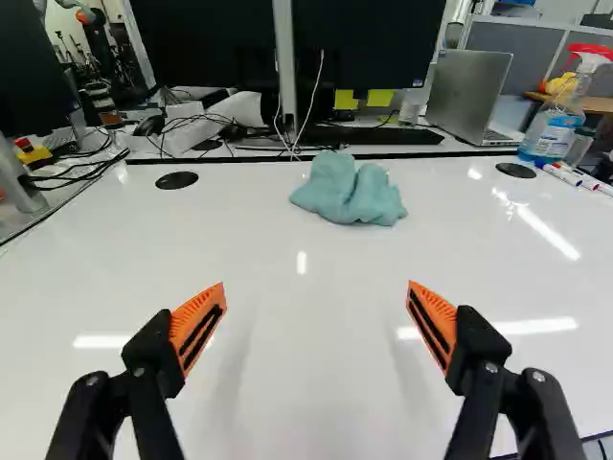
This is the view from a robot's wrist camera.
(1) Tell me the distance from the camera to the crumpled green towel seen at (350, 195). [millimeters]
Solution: Approximately 428 millimetres.
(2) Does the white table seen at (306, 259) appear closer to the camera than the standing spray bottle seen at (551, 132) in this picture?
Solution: Yes.
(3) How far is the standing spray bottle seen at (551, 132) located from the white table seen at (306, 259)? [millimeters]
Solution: Just about 713 millimetres.
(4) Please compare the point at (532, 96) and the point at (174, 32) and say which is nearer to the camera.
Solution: The point at (174, 32) sits closer.
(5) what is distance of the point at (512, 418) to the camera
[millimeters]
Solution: The depth is 104 millimetres.
